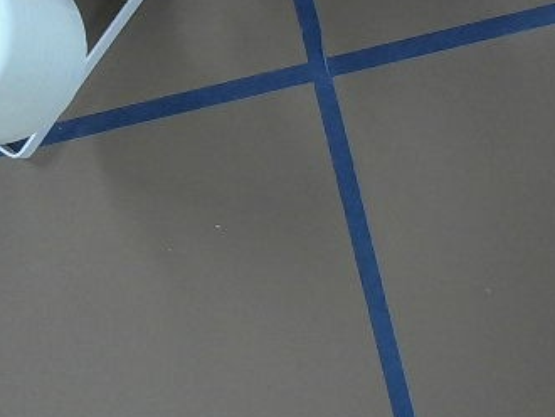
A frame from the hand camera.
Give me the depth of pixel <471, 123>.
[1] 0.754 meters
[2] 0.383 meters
[2]
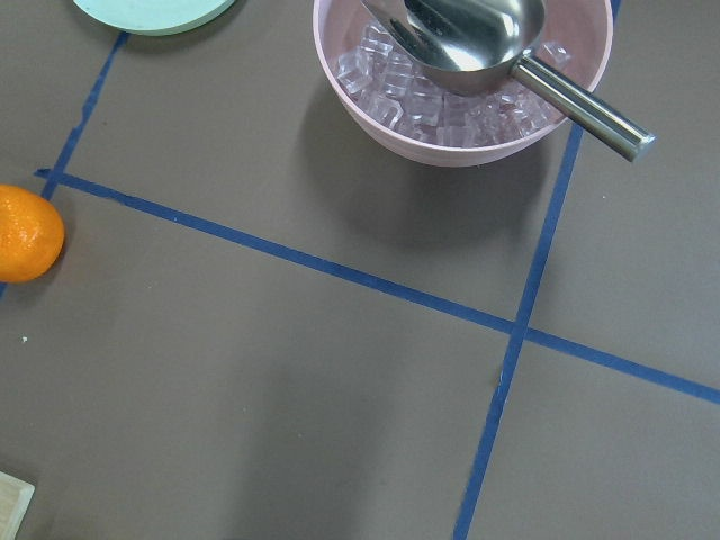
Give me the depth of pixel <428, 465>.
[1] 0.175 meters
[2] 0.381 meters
[2]
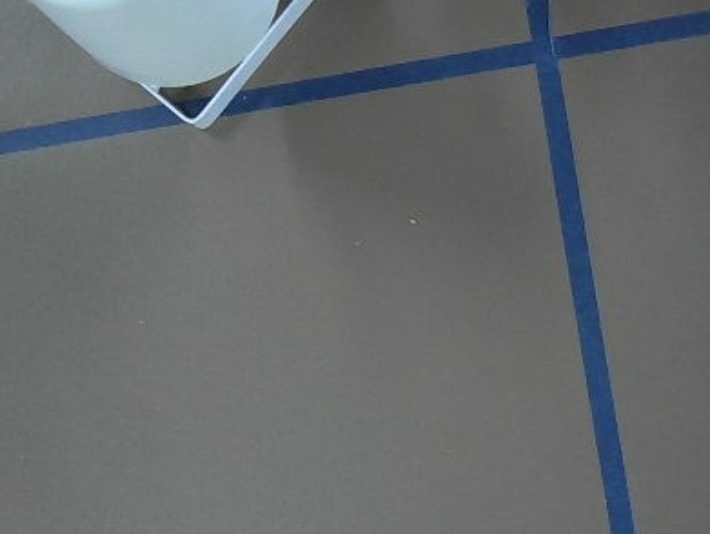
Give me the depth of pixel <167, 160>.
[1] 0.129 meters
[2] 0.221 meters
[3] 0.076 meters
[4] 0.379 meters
[4]
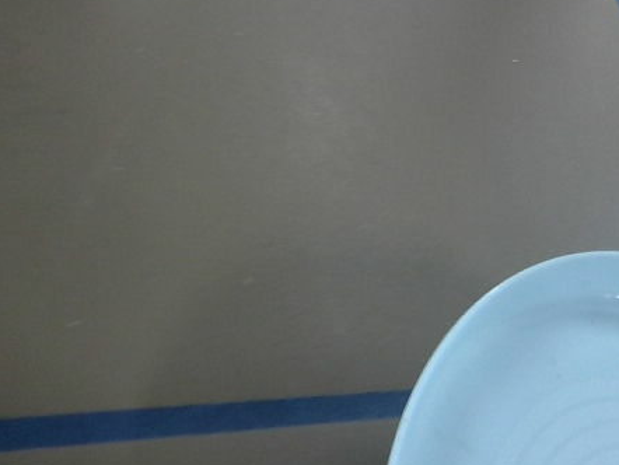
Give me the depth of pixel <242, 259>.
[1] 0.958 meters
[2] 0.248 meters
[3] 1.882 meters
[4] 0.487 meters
[2]
